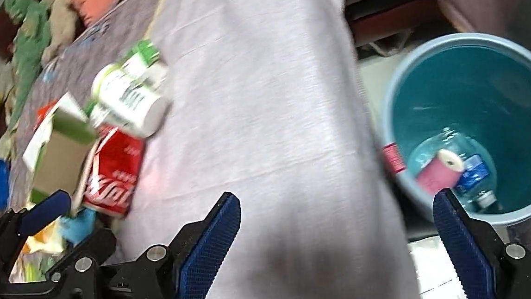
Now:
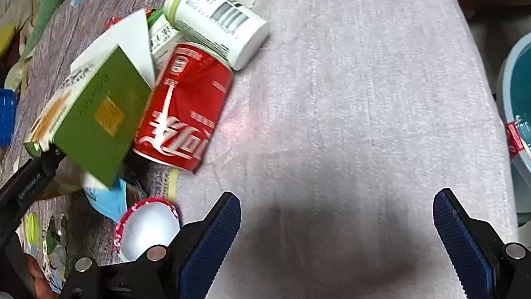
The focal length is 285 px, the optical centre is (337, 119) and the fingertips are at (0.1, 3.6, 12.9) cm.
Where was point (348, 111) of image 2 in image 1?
[216, 160]
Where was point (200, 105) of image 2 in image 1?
[119, 166]
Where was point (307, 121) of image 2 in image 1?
[190, 172]
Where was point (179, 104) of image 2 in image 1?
[104, 167]
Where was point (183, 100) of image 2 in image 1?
[107, 164]
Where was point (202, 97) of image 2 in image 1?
[119, 160]
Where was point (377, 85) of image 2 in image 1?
[237, 136]
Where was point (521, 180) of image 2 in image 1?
[406, 197]
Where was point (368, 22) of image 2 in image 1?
[236, 81]
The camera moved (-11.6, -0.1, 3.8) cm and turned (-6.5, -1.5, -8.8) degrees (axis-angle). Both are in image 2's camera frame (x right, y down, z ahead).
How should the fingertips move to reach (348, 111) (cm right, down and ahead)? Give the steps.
Match in image 1: (216, 160)
Lens distortion: too large to triangulate
Depth by eye ≈ 21.1 cm
Right of the camera = (x − centre x) × depth / focal length = (348 − 337) × 21.1 / 285 = 0.8 cm
Down from the camera = (y − centre y) × depth / focal length = (111 − 119) × 21.1 / 285 = -0.6 cm
Offset = (right, down, depth) − fingertips = (0.8, -0.6, 21.1) − (0.1, 3.6, 12.9) = (0.7, -4.2, 8.2) cm
Between the fingers? no
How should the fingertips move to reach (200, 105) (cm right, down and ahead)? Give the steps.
Match in image 1: (119, 166)
Lens distortion: too large to triangulate
Depth by eye ≈ 20.0 cm
Right of the camera ≈ -10.5 cm
Down from the camera ≈ -1.0 cm
Offset = (right, down, depth) − fingertips = (-10.5, -1.0, 20.0) − (0.1, 3.6, 12.9) = (-10.6, -4.6, 7.1) cm
Between the fingers? no
